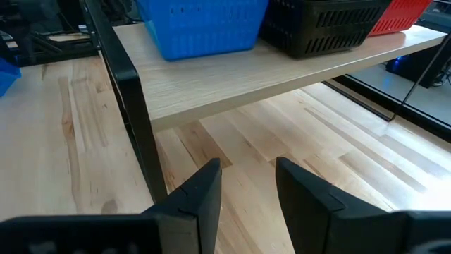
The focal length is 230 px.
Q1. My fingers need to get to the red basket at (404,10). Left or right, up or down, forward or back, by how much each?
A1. Estimate: 193 millimetres to the right, 90 millimetres up and 205 millimetres forward.

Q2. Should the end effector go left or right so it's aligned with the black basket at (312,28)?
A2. Right, as far as I can tell.

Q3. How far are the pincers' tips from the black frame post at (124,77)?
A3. About 81 millimetres straight-line.

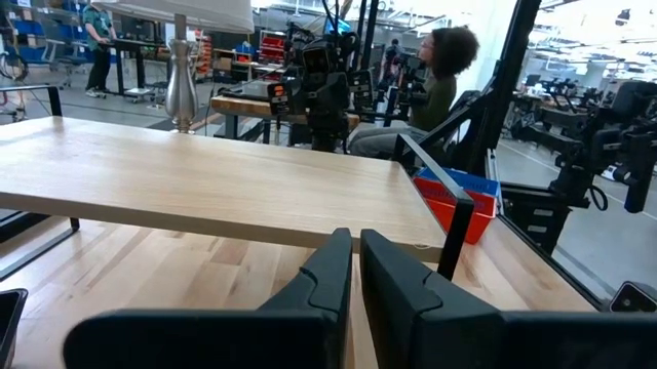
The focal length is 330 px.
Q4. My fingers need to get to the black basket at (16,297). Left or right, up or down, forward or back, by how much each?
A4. Estimate: 258 millimetres to the left, 115 millimetres down and 117 millimetres forward.

